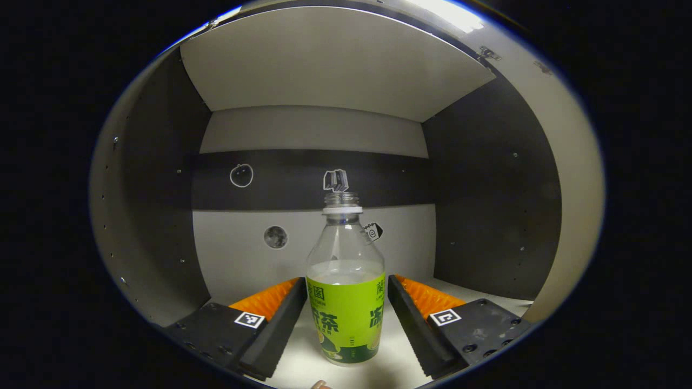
From where this photo was taken, how far away is point (255, 106)? Use millimetres. Leave out the unit. Answer: 285
From where this photo was taken, how far away is point (292, 215)? Use millimetres. Leave out the unit. Answer: 287
From where this photo was taken, how far away is point (325, 74)? Use millimetres. Leave out the unit. Answer: 218
From where this photo was taken, how far away is point (355, 102)? Use millimetres. Leave out the unit. Answer: 309
